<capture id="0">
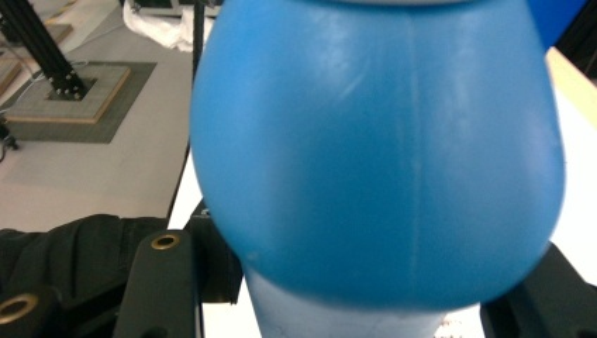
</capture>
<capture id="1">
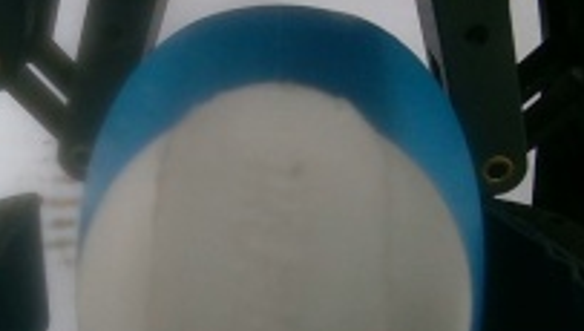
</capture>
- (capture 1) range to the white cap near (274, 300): 0.047 m
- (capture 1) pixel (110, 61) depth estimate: 0.084 m
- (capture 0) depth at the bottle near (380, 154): 0.052 m
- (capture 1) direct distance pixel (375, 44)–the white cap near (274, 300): 0.047 m
